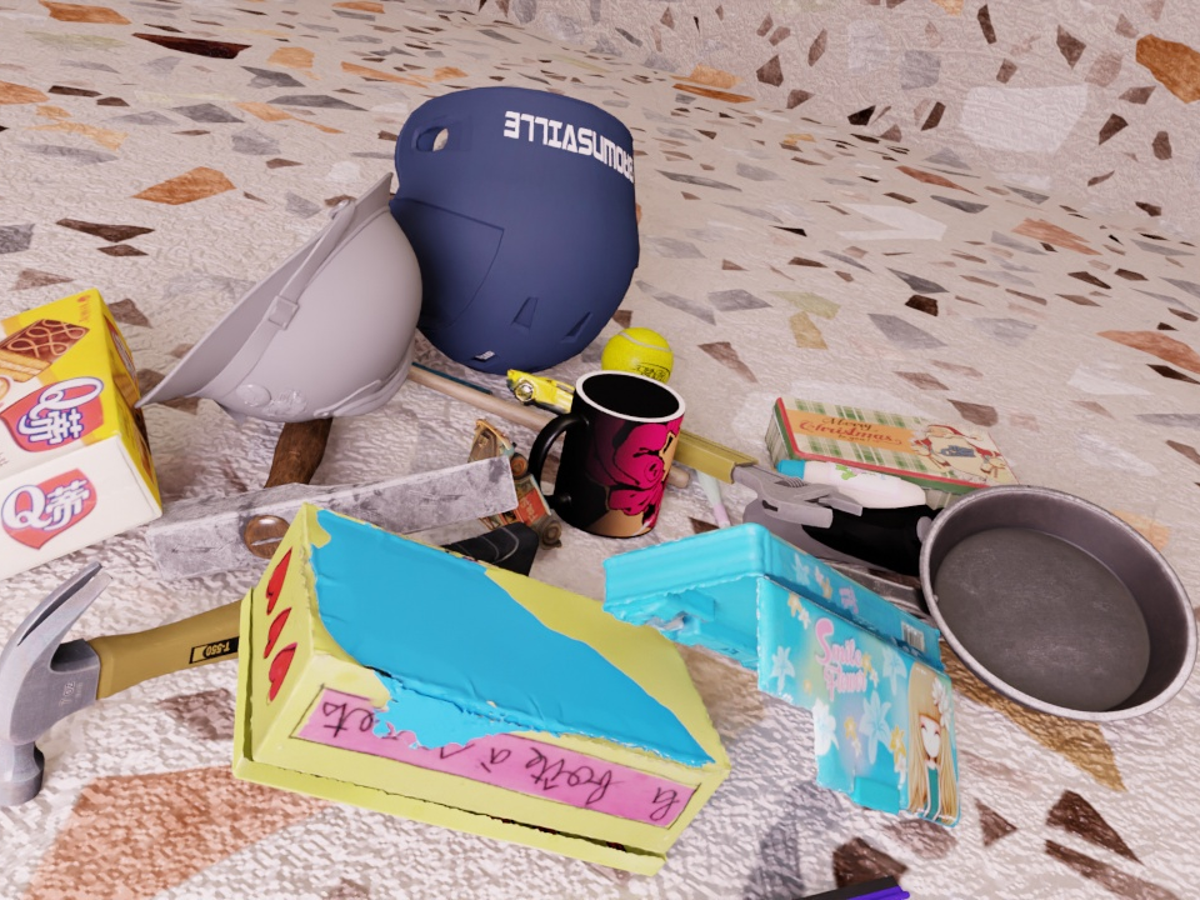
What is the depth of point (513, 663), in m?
0.51
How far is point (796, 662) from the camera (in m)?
0.55
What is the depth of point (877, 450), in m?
0.97
